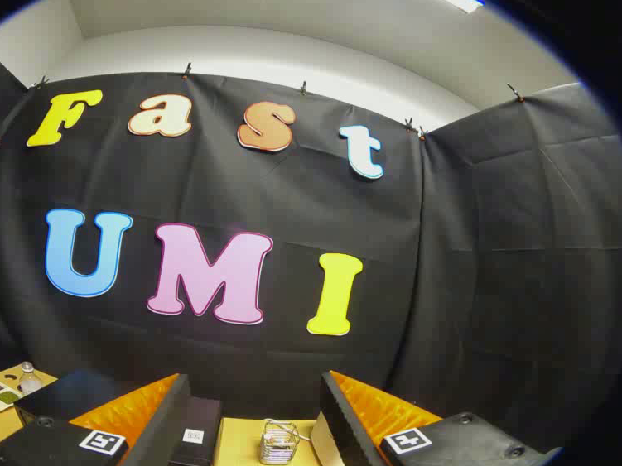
Q1. Could you estimate how far the spot at pixel (x=325, y=315) is from the camera?
A1. about 83.1 centimeters

Q2. If I'm looking through this camera, how far away is the spot at pixel (x=134, y=84)?
A2. about 76.8 centimeters

Q3. Looking at this photo, is the spot at pixel (x=346, y=114) or the spot at pixel (x=118, y=212) farther from where the picture was taken?
A3. the spot at pixel (x=346, y=114)

Q4. Compute the norm of the vector from the spot at pixel (x=163, y=263) to the spot at pixel (x=325, y=315).
A4. about 53.6 centimeters

